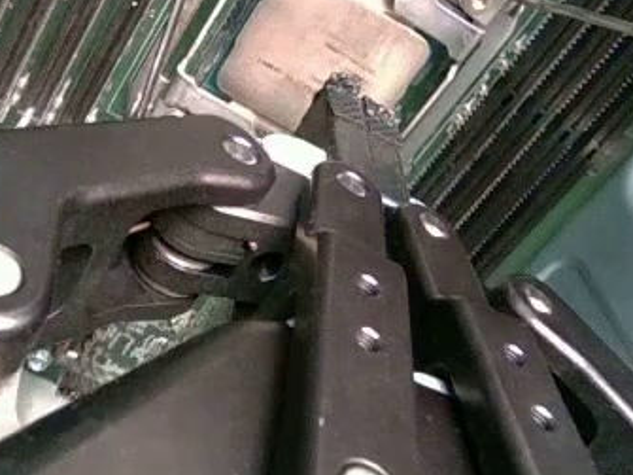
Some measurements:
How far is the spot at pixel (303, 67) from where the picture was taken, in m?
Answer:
It's roughly 0.185 m from the lens.
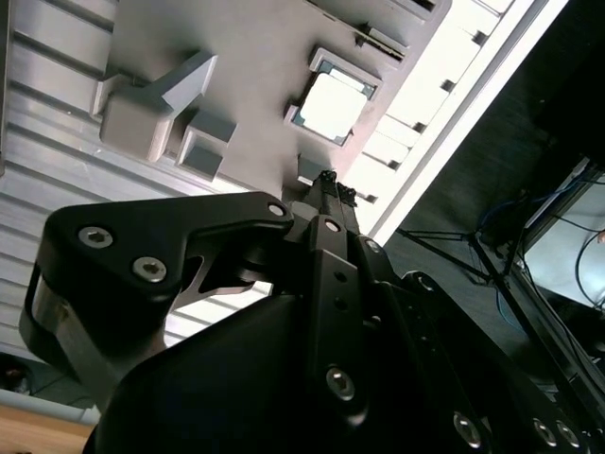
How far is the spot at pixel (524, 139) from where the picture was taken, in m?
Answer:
It's roughly 1.196 m from the lens.
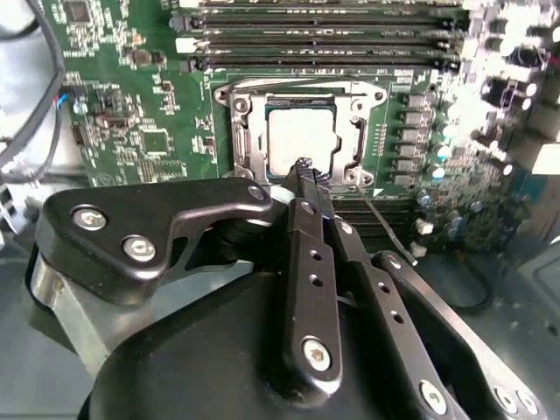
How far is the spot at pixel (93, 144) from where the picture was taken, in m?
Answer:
It's roughly 0.224 m from the lens.
